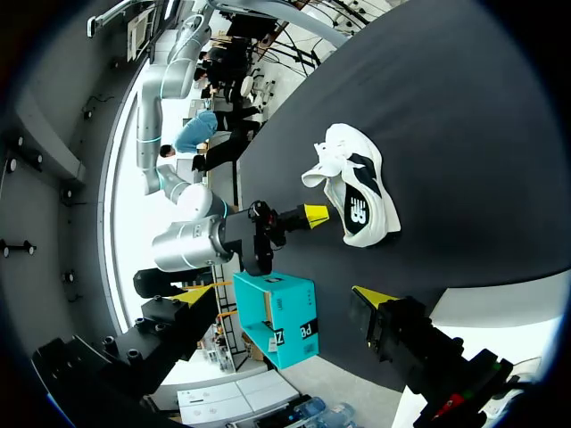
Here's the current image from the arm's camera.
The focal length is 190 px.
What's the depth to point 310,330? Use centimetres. 53.1 cm.
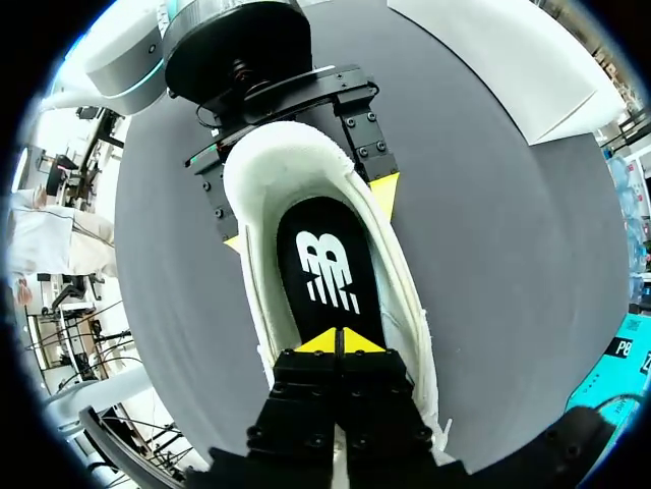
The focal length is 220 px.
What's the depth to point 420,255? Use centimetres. 17.1 cm.
